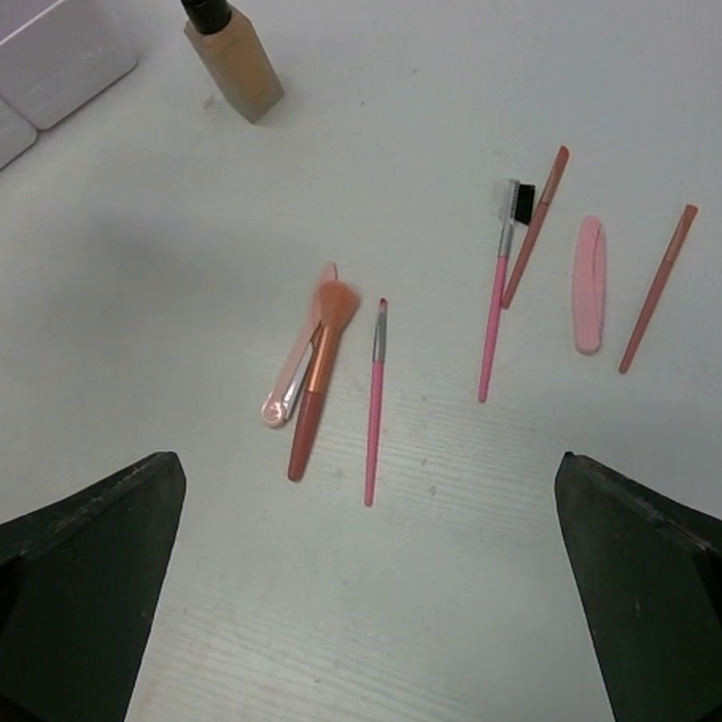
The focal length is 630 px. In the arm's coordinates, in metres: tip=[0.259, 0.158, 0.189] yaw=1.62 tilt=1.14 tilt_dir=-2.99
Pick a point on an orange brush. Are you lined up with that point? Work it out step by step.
Orange brush: pixel (336, 298)
Where the gripper would land if it went straight down: (444, 515)
Offset right in the picture ≈ -0.059 m
Offset up in the picture ≈ 0.124 m
Picture right, in the arm's axes = (cos(yaw), sin(yaw)) = (cos(1.62), sin(1.62)) = (-0.049, 0.999)
Picture up, in the arm's axes = (-sin(yaw), cos(yaw)) = (-0.999, -0.049)
Move = offset right × picture right + offset up × picture up = -0.059 × (-0.049, 0.999) + 0.124 × (-0.999, -0.049) = (-0.121, -0.065) m
Target = tip + move = (0.259, 0.158) + (-0.121, -0.065) = (0.138, 0.093) m
Length of the move = √((-0.121)² + (-0.065)²) = 0.137 m
Lined up (within 0.02 m)? 0.137 ≥ 0.02, so no
